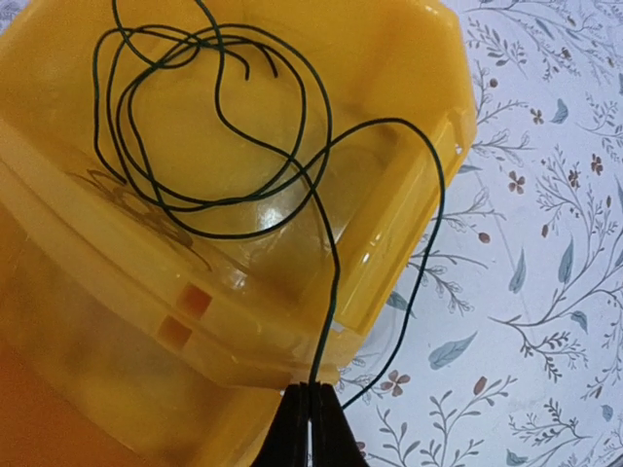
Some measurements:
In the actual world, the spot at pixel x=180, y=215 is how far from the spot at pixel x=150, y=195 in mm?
18 mm
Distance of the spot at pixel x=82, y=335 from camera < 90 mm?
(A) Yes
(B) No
B
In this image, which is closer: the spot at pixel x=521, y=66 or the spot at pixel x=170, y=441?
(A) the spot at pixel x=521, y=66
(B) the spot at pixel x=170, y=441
B
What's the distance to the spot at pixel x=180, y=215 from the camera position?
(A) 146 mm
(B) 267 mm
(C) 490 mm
A
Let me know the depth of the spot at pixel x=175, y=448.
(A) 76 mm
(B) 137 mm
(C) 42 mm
B
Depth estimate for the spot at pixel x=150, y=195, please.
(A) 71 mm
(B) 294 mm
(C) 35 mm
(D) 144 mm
D
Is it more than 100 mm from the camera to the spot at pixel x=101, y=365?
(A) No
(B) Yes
B
